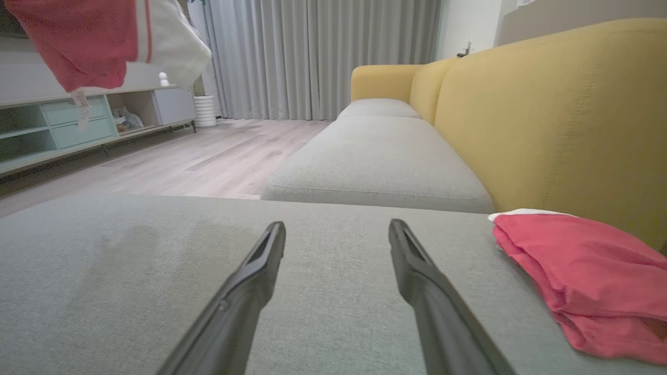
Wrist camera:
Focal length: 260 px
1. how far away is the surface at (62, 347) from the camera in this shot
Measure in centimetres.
19.5
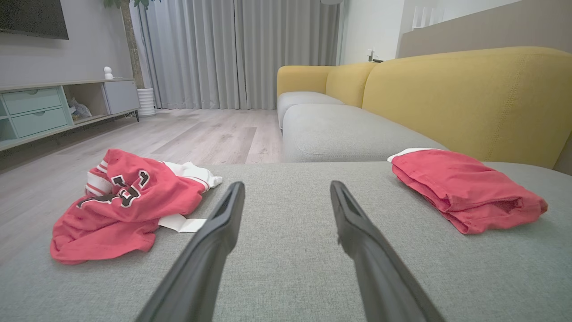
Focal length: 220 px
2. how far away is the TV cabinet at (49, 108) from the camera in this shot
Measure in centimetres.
153.7
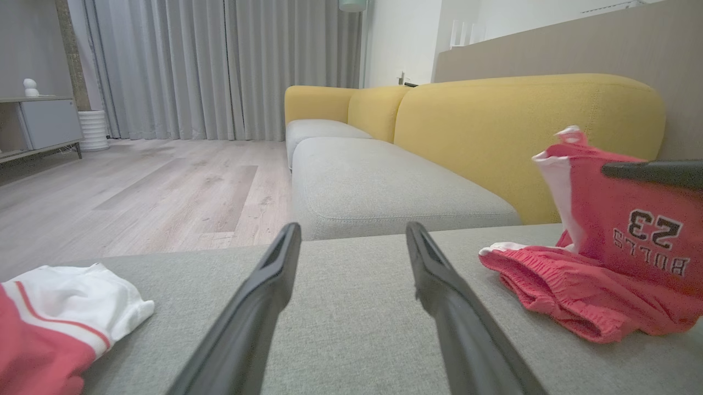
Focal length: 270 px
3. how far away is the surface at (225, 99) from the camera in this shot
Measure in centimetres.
320.9
